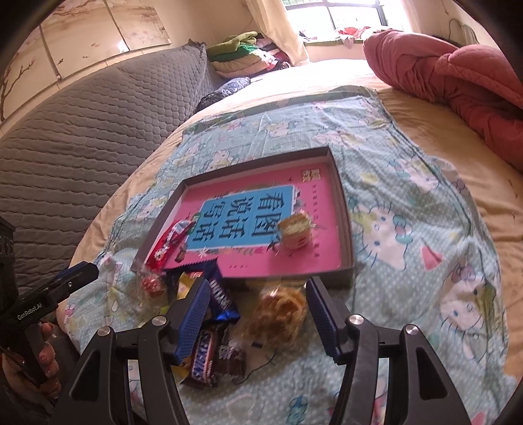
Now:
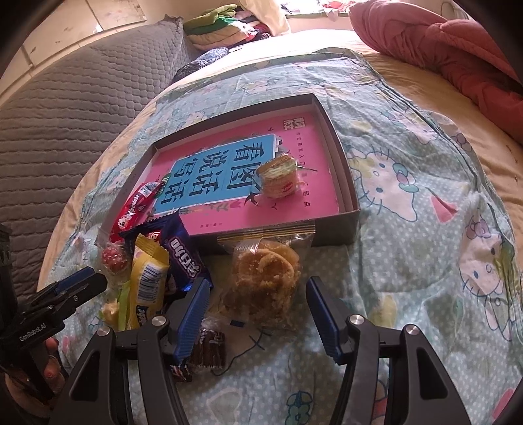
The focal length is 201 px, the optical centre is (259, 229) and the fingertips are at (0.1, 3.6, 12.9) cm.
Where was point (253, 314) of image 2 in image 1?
[270, 338]
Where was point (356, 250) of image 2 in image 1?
[351, 295]
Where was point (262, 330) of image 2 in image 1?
[275, 350]
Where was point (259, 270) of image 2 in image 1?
[276, 308]
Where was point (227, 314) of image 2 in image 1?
[250, 338]
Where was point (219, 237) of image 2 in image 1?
[247, 280]
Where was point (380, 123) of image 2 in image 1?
[387, 174]
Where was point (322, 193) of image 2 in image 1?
[329, 246]
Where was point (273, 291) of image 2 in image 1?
[285, 323]
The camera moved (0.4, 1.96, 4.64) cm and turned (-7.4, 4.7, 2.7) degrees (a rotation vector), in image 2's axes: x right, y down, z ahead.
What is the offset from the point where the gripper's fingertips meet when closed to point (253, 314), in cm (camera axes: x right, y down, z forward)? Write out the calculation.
Match in image 1: (270, 338)
Lens distortion: too large to triangulate
Depth ~ 11.5 cm
Right of the camera ~ -0.3 cm
Down from the camera ~ 5.2 cm
From the fingertips = (right, down, depth) - fingertips = (-0.3, 5.2, 11.5) - (0.1, 3.6, 12.9) = (-0.4, 1.6, -1.4) cm
If I closed now, would that point be between the fingertips? maybe
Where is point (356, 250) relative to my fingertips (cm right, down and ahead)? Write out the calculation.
Match in image 1: (351, 295)
Lens distortion: too large to triangulate
Depth ~ 13.1 cm
Right of the camera ~ 6.9 cm
Down from the camera ~ 1.6 cm
From the fingertips = (right, down, depth) - fingertips = (6.9, 1.6, 13.1) - (0.1, 3.6, 12.9) = (6.8, -2.0, 0.2) cm
If I closed now, would that point be between the fingertips? no
